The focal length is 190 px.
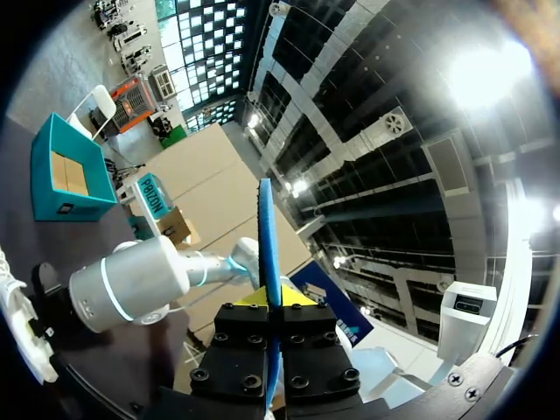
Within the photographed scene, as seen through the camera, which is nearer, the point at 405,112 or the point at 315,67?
the point at 405,112

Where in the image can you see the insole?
(269, 236)

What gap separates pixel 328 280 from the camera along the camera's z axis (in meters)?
1.801

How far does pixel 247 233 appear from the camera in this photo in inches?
86.27

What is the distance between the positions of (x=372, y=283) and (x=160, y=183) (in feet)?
26.715

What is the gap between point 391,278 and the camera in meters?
5.725

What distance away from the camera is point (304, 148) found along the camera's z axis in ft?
21.412

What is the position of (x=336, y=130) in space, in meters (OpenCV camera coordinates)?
(1.699, -2.446, 4.834)

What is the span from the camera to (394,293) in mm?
5858

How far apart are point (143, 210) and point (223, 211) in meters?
1.053

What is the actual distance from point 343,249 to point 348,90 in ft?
20.278

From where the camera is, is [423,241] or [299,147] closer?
[423,241]

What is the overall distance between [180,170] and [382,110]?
4.539 metres

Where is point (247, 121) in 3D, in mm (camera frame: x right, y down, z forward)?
(-1575, -4731, 8459)

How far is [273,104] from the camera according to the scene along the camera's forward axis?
650.7 centimetres

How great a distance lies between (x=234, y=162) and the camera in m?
2.358

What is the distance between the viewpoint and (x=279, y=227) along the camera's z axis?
7.240 ft

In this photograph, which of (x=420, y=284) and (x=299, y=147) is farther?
(x=299, y=147)
